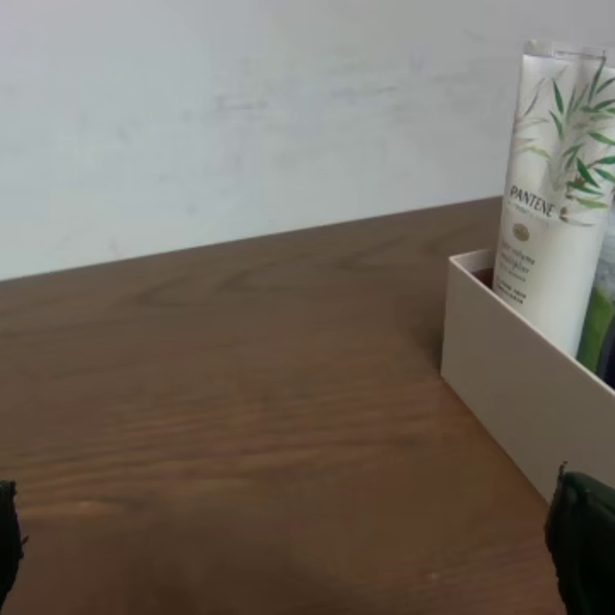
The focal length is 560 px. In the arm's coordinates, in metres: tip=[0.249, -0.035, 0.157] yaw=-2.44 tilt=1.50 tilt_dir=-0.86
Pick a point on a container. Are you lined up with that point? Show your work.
Container: at (559, 419)
Spot straight below the gripper: below the picture
Error right in the picture ≈ 0.128 m
Error up in the picture ≈ 0.134 m
Picture right, in the arm's axes = (cos(yaw), sin(yaw)) = (cos(-2.44), sin(-2.44)) = (-0.764, -0.645)
Picture up, in the arm's axes = (-sin(yaw), cos(yaw)) = (0.645, -0.764)
Move = error right * picture right + error up * picture up = 0.128 * (-0.764, -0.645) + 0.134 * (0.645, -0.764) = (-0.011, -0.185) m
New position = tip + move = (0.249, -0.035) + (-0.011, -0.185) = (0.238, -0.220) m
Distance to move = sqrt((-0.011)^2 + (-0.185)^2) = 0.185 m
Lined up (within 0.02 m)? 0.185 >= 0.02, so no
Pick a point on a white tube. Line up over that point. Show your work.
White tube: at (578, 79)
Spot straight below the gripper: below the picture
Error right in the picture ≈ 0.135 m
Error up in the picture ≈ 0.192 m
Picture right, in the arm's axes = (cos(yaw), sin(yaw)) = (cos(-2.44), sin(-2.44)) = (-0.764, -0.645)
Picture up, in the arm's axes = (-sin(yaw), cos(yaw)) = (0.645, -0.764)
Move = error right * picture right + error up * picture up = 0.135 * (-0.764, -0.645) + 0.192 * (0.645, -0.764) = (0.021, -0.234) m
New position = tip + move = (0.249, -0.035) + (0.021, -0.234) = (0.270, -0.269) m
Distance to move = sqrt(0.021^2 + (-0.234)^2) = 0.235 m
Lined up before moving (within 0.02 m)? 0.235 >= 0.02, so no
